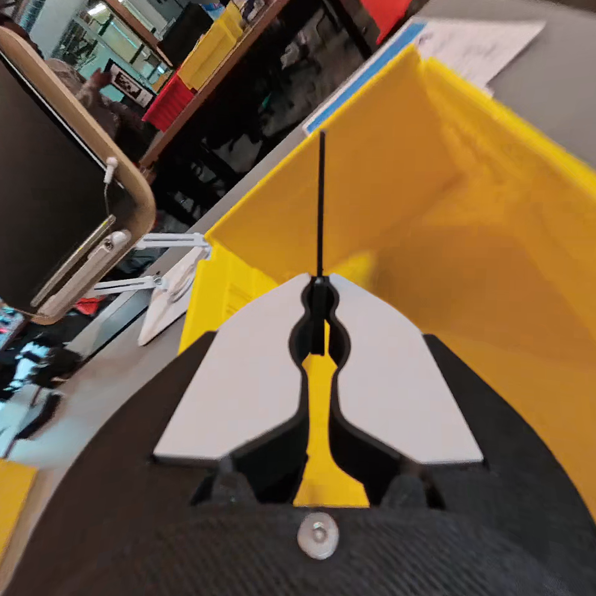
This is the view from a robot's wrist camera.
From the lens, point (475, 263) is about 22 centimetres away.
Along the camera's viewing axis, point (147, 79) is 463 centimetres out.
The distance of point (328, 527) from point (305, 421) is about 2 centimetres.
